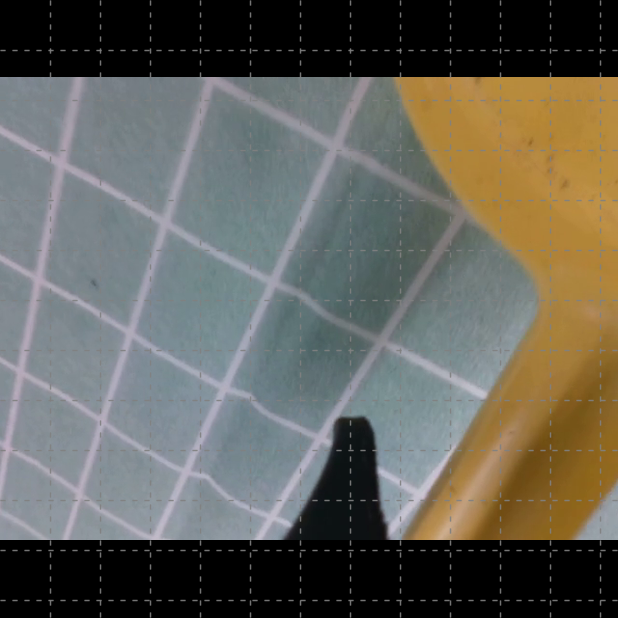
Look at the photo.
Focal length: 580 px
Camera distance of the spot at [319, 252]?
18.7cm
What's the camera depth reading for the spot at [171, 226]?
19.9cm
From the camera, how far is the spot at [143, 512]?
26.3cm
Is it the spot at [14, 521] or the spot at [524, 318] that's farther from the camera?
The spot at [14, 521]
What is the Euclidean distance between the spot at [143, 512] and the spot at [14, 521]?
8.1cm
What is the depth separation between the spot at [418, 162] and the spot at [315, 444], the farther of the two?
5.3cm
